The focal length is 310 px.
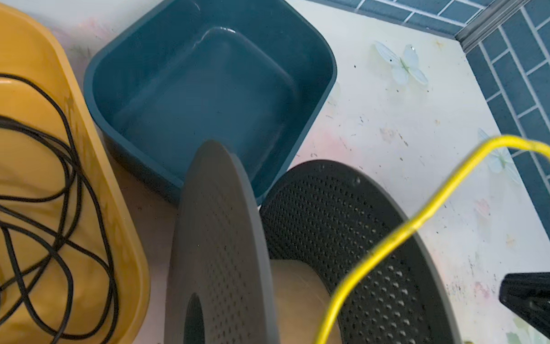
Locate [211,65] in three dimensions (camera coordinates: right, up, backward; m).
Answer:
(-0.074, 0.110, -0.361)

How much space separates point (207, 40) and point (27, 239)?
0.269 meters

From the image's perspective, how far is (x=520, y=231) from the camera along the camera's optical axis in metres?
0.513

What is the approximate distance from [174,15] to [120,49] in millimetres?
77

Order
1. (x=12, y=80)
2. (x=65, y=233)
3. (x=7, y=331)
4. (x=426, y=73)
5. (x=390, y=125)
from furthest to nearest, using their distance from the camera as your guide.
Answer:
1. (x=426, y=73)
2. (x=390, y=125)
3. (x=12, y=80)
4. (x=65, y=233)
5. (x=7, y=331)

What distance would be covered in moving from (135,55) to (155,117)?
5.4 cm

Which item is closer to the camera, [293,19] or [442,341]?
[442,341]

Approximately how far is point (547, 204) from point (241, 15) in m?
0.644

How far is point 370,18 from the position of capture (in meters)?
0.565

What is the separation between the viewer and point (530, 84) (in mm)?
640

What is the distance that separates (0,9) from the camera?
0.215m

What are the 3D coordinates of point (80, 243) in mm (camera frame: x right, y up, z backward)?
(-153, -52, -230)

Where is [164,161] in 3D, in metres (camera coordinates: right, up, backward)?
(-0.105, 0.007, -0.286)

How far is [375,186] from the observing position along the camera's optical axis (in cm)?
14.4

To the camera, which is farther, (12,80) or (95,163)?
(12,80)

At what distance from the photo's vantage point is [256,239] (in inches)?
3.63

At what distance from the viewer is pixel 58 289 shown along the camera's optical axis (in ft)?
0.688

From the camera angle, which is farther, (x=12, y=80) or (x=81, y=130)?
(x=12, y=80)

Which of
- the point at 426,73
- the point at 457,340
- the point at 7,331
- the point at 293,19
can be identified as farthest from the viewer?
the point at 426,73

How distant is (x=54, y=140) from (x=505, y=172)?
67.1 centimetres

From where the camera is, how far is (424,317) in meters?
0.113

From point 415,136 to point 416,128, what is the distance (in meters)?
0.015

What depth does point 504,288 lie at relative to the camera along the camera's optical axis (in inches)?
7.15
